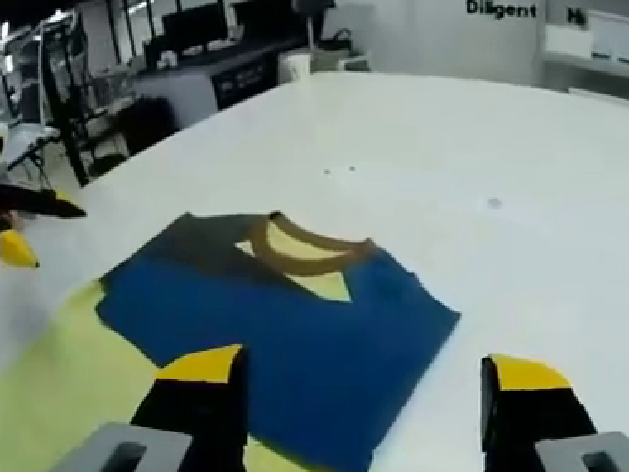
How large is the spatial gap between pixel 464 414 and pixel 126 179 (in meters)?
0.65

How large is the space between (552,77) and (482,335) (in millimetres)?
2315

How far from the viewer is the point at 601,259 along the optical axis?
0.26 m

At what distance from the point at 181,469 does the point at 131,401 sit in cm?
23.3

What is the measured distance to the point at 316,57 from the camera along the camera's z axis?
203.6cm

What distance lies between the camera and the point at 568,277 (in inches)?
9.97

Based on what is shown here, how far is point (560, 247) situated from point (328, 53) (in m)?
2.05

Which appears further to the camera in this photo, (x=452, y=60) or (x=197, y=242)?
(x=452, y=60)

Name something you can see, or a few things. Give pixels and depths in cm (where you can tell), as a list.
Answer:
- garment (288,320): 28.0 cm
- template (58,403)

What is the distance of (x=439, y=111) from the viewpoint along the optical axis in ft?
2.04

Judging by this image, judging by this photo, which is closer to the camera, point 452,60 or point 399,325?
point 399,325

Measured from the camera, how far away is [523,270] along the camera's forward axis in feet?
0.90

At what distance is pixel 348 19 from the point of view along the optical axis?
2014 mm

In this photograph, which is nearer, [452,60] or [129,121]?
[452,60]

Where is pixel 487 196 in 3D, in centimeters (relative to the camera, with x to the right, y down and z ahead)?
(20.3, -4.4, 37.5)

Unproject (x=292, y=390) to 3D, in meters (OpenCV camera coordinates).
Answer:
(-0.018, 0.107, 0.227)

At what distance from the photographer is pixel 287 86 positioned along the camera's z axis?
3.150 ft

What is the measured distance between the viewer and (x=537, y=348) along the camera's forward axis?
8.33 inches
